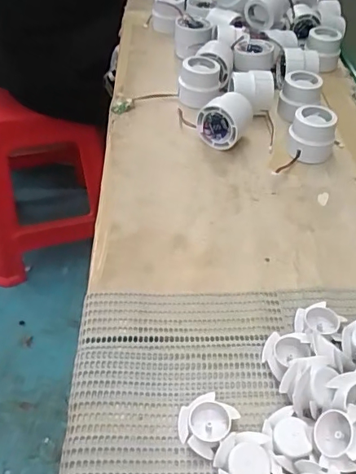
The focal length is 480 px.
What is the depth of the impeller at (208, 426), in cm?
32.4
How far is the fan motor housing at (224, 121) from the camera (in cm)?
57.3
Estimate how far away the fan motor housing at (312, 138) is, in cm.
56.1
